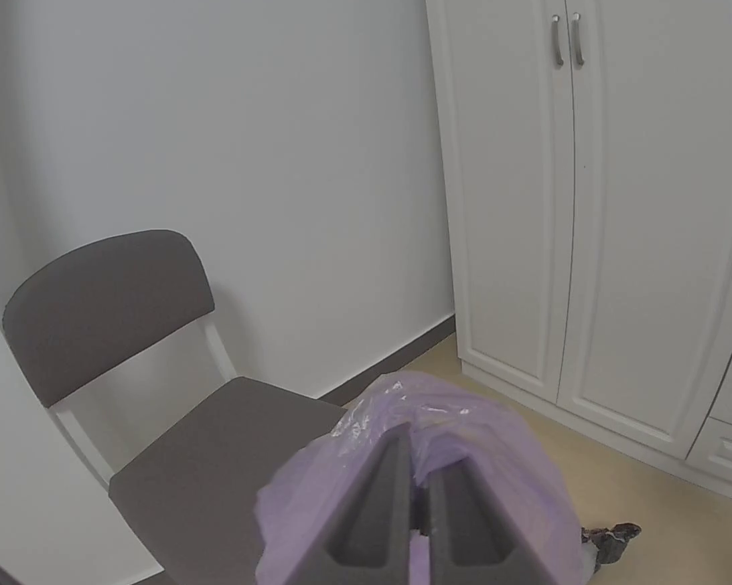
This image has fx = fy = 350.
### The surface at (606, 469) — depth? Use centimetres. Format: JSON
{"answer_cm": 78.2}

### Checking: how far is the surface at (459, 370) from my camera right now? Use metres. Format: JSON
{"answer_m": 1.312}

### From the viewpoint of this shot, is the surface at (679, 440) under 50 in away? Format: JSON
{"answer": true}

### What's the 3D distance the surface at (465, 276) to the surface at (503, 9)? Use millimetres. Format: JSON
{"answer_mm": 754}

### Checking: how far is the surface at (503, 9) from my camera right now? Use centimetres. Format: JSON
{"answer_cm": 58.7}

